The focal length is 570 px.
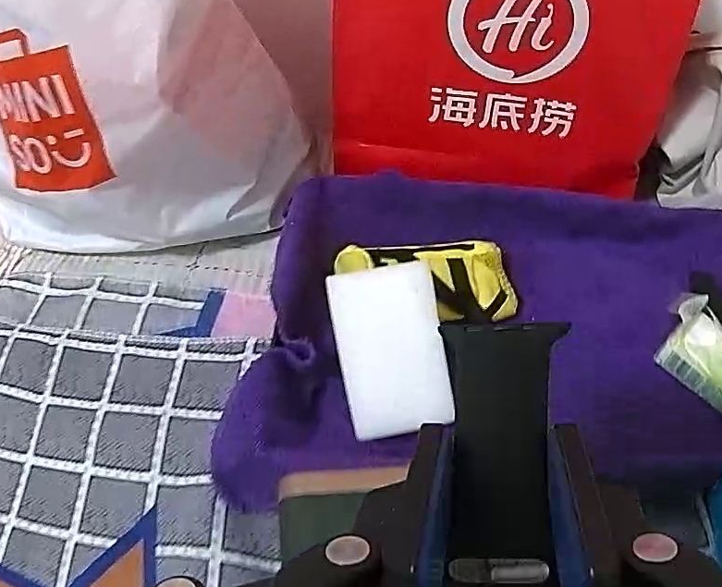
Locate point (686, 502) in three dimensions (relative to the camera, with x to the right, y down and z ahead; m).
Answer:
(0.172, 0.117, 0.258)

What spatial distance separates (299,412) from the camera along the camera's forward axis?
0.279 metres

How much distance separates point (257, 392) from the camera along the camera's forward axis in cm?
26.7

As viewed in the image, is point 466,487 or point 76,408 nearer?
point 466,487

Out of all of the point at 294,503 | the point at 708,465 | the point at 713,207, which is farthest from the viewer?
the point at 713,207

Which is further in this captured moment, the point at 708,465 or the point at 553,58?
the point at 553,58

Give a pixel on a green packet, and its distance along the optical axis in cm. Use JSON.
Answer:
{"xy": [715, 363], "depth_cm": 28.9}

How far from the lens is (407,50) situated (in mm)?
329

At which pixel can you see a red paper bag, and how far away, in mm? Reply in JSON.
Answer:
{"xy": [516, 26], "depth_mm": 305}

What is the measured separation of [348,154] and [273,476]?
236 millimetres

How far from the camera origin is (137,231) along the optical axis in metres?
0.351

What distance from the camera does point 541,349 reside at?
0.122 metres

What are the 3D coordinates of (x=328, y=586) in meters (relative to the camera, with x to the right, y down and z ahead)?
(-0.006, 0.041, 0.074)

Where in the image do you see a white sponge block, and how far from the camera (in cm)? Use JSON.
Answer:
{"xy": [388, 359], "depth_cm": 26.9}

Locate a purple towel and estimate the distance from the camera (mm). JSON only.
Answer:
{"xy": [599, 257], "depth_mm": 379}

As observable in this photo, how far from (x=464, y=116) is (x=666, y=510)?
27.3 centimetres

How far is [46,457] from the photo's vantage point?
0.280 meters

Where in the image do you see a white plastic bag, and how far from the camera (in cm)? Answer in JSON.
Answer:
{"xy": [81, 26], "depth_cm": 23.5}

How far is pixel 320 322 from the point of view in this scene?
0.331 m

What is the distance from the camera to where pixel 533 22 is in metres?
0.301

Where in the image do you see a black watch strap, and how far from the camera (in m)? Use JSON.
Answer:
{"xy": [502, 396], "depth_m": 0.120}

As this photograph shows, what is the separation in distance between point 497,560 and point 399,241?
0.956 ft

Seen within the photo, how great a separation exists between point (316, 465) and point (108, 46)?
0.223 metres
